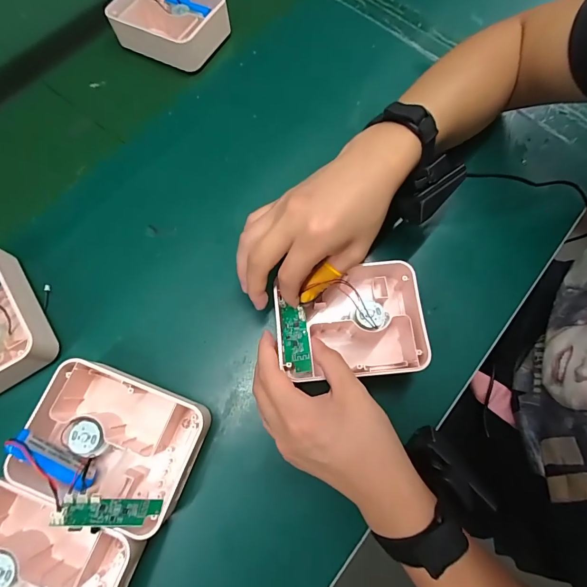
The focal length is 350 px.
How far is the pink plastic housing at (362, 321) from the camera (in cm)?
32.5
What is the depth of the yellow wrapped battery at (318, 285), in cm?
29.8
